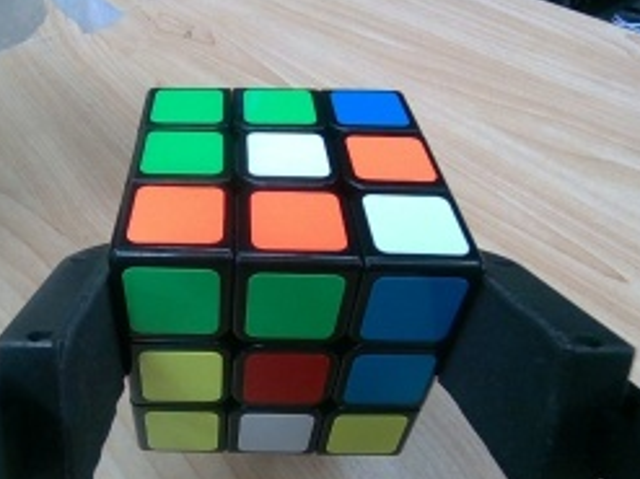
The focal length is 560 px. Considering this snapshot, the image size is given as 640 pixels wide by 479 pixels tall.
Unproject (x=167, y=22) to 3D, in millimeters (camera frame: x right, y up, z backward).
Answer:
(-100, 142, -360)

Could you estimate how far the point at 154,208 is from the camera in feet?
0.26

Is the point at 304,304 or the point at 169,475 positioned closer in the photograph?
the point at 304,304

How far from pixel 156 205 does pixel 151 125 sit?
2.4cm

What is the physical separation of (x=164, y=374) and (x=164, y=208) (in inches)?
1.04

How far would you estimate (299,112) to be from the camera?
0.345 feet

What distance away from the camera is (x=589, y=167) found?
273 millimetres

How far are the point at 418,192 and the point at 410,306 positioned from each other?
1.9cm

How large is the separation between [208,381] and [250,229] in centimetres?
2.7

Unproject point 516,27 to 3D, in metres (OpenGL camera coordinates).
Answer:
(0.116, 0.128, -0.369)

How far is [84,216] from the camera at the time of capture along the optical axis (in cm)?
22.9

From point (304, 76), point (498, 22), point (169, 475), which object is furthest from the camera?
point (498, 22)

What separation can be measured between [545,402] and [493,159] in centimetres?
21.7

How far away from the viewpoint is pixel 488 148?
11.00 inches

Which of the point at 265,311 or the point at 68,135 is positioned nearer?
the point at 265,311

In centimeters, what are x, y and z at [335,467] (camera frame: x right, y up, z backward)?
(0.4, -6.6, -16.4)

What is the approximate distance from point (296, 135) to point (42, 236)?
0.16 metres

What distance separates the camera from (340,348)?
0.09 m

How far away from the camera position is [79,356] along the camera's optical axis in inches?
2.36

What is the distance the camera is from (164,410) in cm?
9.1

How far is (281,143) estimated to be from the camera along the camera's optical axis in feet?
0.32

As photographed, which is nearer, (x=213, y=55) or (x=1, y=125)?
(x=1, y=125)

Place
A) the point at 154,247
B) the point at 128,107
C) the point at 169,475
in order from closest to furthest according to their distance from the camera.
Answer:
the point at 154,247, the point at 169,475, the point at 128,107
